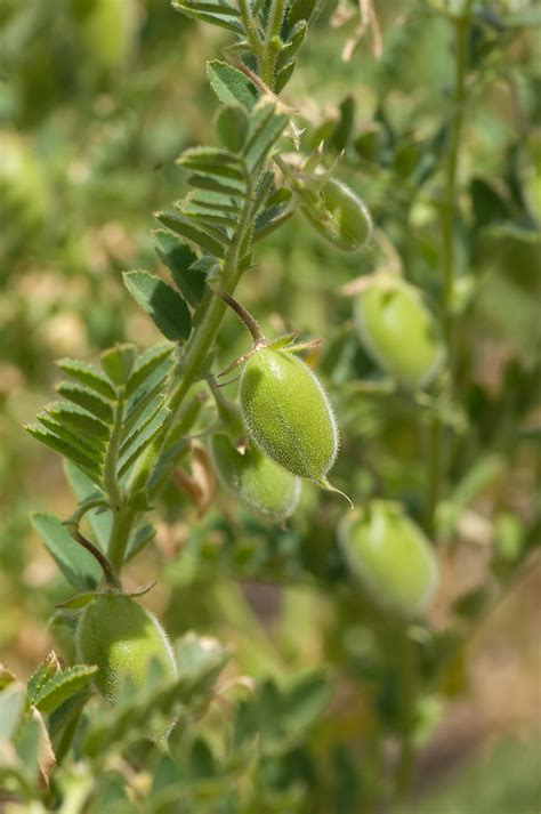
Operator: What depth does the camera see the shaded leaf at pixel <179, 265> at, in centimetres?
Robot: It's roughly 31.6 centimetres from the lens.
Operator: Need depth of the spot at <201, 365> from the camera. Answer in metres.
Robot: It's about 0.305 metres away.
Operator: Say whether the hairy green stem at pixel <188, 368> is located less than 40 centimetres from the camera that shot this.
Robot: Yes
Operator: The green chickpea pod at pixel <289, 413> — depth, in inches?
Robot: 12.0 inches from the camera.
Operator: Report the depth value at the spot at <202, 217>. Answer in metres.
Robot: 0.299 metres.
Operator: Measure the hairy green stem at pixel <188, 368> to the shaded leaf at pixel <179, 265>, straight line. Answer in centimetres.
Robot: About 2.0 centimetres.
